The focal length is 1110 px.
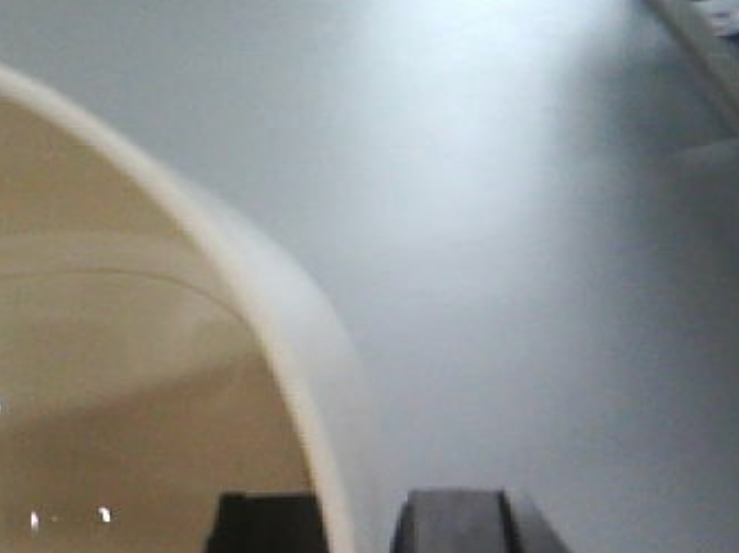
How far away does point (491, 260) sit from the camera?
143.2 centimetres

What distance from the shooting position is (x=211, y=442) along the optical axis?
186mm

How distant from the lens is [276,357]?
0.349 ft

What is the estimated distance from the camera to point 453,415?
4.147 ft

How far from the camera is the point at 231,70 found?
170.7cm

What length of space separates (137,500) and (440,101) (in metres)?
1.490

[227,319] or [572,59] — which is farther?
[572,59]

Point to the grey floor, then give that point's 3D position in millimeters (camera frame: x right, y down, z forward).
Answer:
(507, 173), at (191, -143, 1534)

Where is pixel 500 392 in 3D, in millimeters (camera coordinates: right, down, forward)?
(154, 137, 1301)

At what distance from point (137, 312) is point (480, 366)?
1165 millimetres

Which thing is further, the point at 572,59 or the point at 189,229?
the point at 572,59

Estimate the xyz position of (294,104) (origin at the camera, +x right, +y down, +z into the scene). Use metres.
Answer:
(-0.112, -0.258, 1.650)

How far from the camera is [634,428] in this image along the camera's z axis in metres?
1.268

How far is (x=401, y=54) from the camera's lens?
1.705 m

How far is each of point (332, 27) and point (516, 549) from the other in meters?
1.716

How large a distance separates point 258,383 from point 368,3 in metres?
1.671

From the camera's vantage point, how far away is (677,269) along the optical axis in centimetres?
140.8

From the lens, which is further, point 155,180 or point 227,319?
point 227,319
